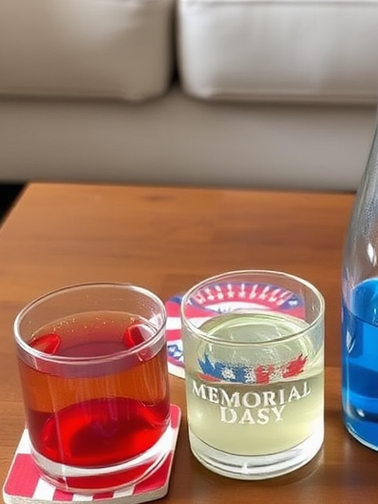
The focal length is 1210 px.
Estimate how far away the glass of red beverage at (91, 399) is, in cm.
76.8
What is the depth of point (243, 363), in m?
0.782
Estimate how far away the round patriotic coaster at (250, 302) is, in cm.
85.7
